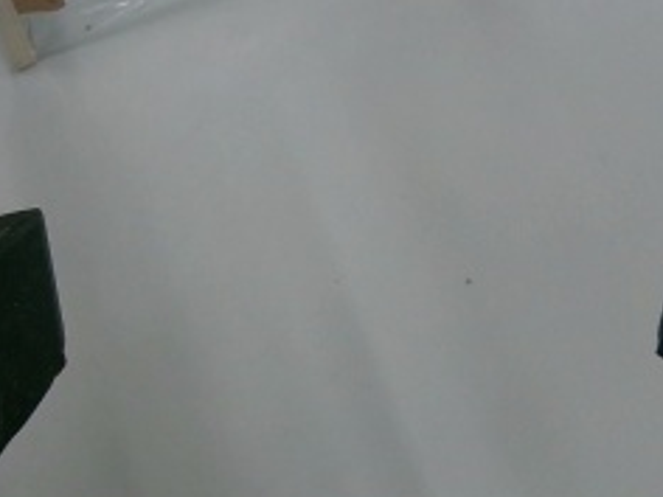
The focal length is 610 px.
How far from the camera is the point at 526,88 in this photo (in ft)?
0.84

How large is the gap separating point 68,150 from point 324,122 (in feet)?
0.34

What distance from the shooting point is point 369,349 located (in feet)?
0.75

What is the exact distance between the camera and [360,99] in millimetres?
251

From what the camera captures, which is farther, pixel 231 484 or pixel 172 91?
pixel 172 91

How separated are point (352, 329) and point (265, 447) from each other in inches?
2.08

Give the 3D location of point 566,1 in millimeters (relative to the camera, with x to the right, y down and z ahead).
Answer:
(101, -107, 264)

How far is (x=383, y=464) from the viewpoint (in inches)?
8.67

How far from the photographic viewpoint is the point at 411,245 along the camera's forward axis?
23.9cm

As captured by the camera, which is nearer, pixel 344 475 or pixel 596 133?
pixel 344 475

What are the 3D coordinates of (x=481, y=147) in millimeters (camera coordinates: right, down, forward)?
(61, -41, 249)

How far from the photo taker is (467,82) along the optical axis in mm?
255

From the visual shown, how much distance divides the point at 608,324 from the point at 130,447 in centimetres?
18.4

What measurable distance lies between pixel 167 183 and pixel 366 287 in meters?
0.09

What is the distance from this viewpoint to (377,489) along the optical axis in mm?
218

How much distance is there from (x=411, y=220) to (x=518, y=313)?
5.4cm

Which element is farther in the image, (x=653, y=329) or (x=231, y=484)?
(x=653, y=329)

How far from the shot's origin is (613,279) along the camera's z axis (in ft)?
0.79

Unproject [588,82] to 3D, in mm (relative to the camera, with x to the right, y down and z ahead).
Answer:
(108, -70, 257)

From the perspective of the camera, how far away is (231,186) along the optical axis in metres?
0.24

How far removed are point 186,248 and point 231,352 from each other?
1.71 inches
